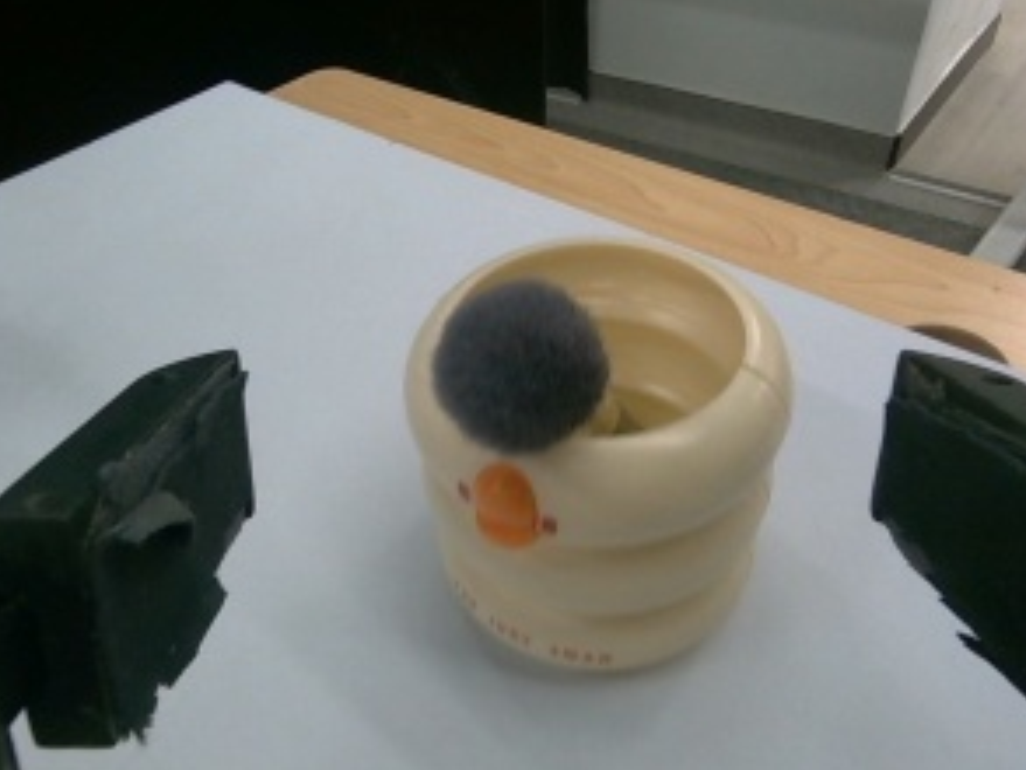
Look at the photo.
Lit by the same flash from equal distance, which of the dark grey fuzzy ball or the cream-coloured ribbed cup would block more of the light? The cream-coloured ribbed cup
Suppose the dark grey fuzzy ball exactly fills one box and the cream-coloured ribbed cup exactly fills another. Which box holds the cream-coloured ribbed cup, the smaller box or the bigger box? The bigger box
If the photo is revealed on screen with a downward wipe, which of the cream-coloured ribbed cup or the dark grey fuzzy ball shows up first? The dark grey fuzzy ball
